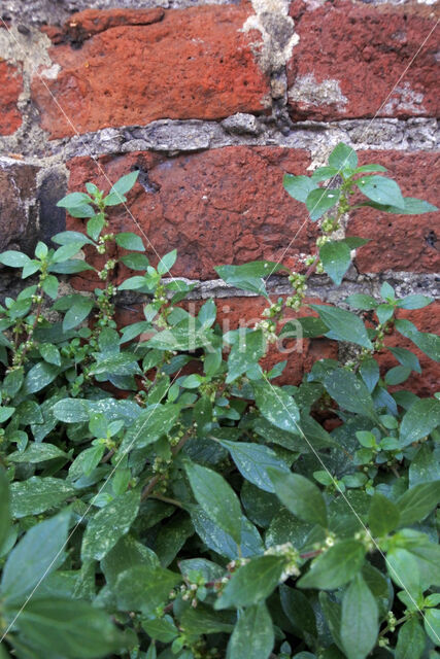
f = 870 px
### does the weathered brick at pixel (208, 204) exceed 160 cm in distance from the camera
No

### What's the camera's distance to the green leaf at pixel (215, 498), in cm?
It's roughly 53.0 cm from the lens.

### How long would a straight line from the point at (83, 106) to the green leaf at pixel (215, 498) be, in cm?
Roughly 37.8 cm in a straight line.

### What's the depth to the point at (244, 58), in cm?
I'd say 71.1 cm.

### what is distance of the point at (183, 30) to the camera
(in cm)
Looks like 71.6 cm.

